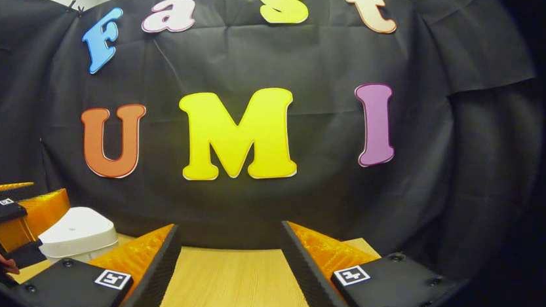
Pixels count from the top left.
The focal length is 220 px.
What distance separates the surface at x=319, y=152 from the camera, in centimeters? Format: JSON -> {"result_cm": 61.3}
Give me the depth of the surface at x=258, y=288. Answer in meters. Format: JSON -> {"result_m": 0.486}
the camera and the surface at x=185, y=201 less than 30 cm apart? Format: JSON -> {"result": false}
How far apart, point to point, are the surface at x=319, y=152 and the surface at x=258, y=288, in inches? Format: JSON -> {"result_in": 19.2}
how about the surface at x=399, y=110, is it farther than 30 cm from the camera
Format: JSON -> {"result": true}
